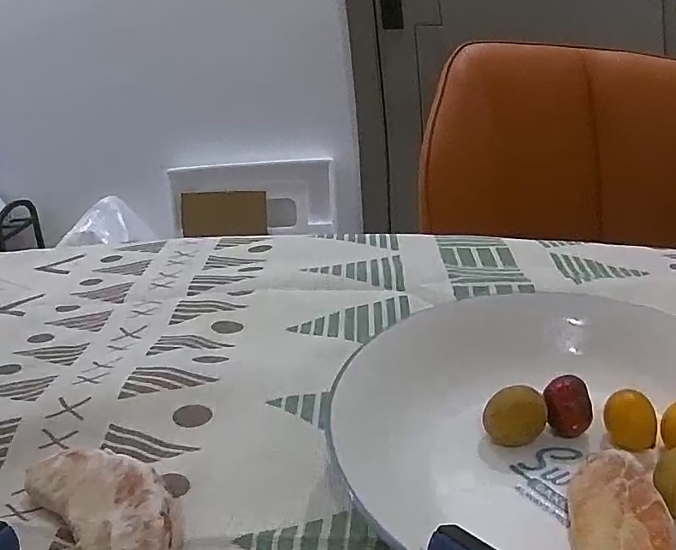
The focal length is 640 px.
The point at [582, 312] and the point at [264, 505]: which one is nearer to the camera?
the point at [264, 505]
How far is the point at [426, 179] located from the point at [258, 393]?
42.0 cm
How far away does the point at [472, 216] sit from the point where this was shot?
67.4 cm
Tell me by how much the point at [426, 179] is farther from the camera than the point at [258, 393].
36.5 cm
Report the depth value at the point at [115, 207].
166.7 cm
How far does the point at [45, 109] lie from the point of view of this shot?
172.7 cm
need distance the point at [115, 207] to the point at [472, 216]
124.7 cm
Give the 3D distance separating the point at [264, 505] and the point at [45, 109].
180.7 cm
